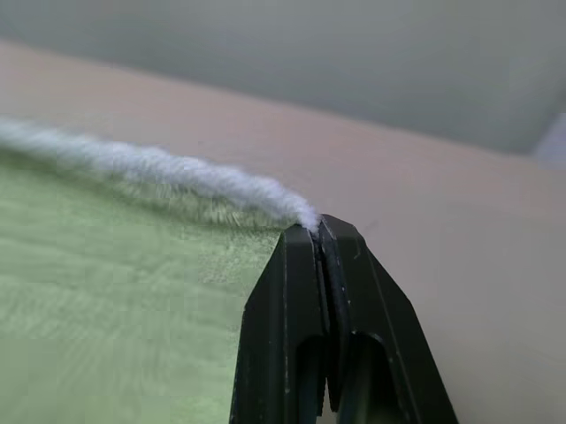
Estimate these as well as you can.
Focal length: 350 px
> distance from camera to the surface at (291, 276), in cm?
It's roughly 7.0cm from the lens.
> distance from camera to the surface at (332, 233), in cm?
It's roughly 8.0cm from the lens.
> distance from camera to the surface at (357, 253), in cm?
It's roughly 7.4cm from the lens.
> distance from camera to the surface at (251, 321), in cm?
It's roughly 6.5cm from the lens.
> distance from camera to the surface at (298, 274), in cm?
It's roughly 7.1cm from the lens.
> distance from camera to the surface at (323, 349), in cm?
It's roughly 6.2cm from the lens.
